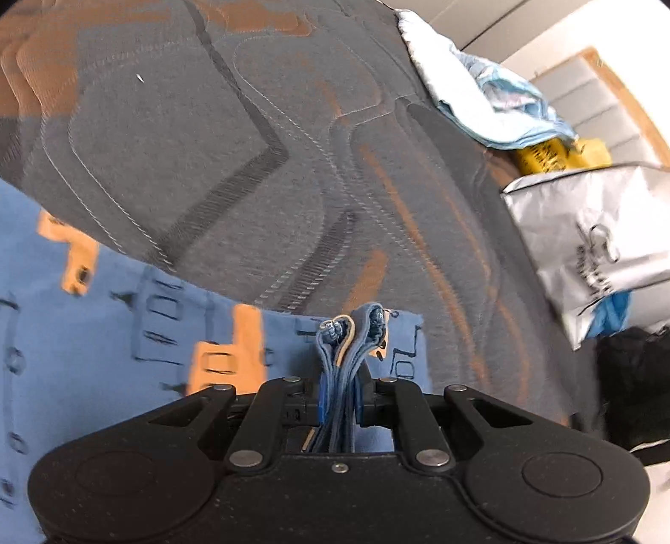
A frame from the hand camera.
The camera's distance to the silver bag at (600, 239) comes out to 37.2 cm.
Checking the blue pants at (102, 337) against pixel (581, 220), the farther from the camera turns out to be pixel (581, 220).
Pixel (264, 66) appears at a camera distance of 28.0 cm.
